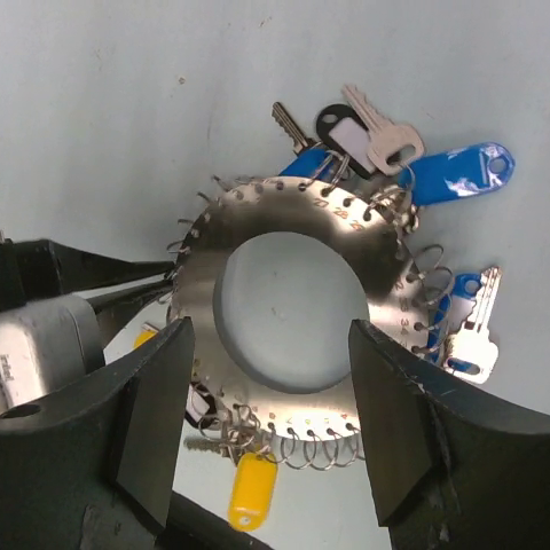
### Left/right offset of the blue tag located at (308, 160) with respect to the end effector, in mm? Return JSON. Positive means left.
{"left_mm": -19}

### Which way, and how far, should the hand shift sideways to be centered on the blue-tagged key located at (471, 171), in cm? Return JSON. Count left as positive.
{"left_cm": -8.7}

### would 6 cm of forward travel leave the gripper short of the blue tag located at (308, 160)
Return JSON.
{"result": true}

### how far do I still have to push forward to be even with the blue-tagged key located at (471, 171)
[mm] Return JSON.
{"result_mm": 78}

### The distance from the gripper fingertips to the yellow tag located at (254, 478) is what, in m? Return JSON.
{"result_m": 0.143}

